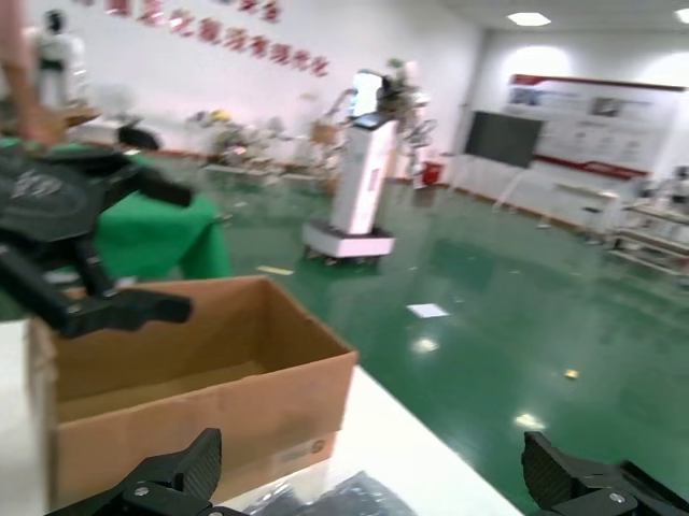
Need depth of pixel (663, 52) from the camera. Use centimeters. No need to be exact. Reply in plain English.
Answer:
Along the camera's viewing axis, pixel (663, 52) is 592 cm out.
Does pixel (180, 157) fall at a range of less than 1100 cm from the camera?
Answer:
Yes.
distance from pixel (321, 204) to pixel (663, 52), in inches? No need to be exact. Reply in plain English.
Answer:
The segment joining pixel (321, 204) and pixel (663, 52) has a length of 210 in.
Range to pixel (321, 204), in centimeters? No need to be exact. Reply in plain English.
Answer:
The camera sees pixel (321, 204) at a depth of 555 cm.
